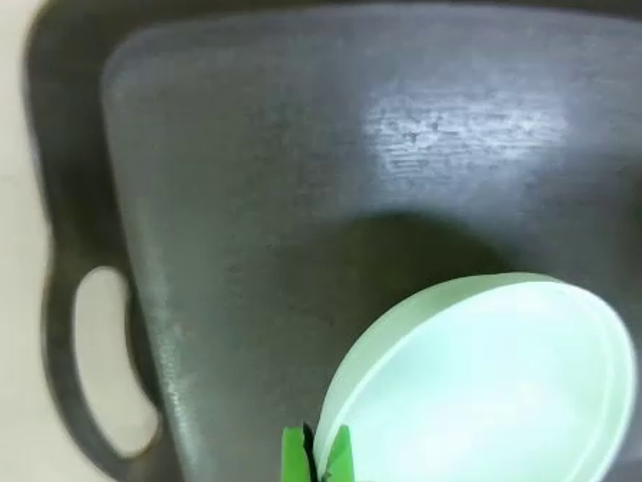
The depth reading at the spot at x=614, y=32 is 167mm.
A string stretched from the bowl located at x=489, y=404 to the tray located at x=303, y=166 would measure 105mm.
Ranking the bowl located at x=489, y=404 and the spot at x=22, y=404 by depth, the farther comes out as the spot at x=22, y=404.
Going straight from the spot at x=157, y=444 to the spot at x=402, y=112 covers 170mm.
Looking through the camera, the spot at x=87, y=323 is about 187mm away.
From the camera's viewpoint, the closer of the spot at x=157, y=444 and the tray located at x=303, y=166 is the tray located at x=303, y=166.
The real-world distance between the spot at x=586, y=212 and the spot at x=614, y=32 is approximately 73mm.
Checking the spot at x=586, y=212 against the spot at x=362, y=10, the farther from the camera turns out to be the spot at x=586, y=212.
